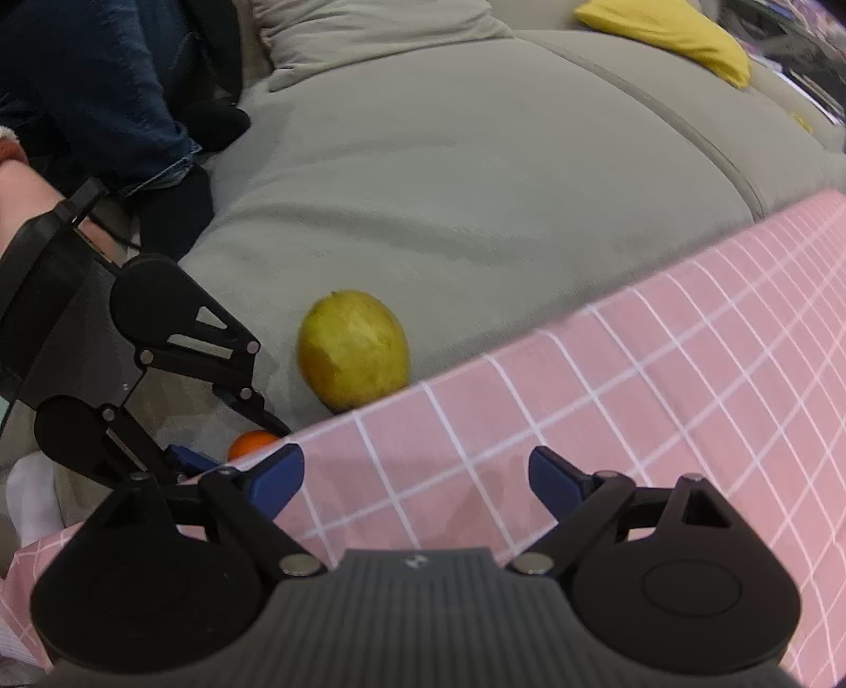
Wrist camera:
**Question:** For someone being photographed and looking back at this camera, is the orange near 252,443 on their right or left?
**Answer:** Right

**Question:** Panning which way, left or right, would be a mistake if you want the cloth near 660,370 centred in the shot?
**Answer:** Left

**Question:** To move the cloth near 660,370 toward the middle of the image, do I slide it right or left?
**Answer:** Left

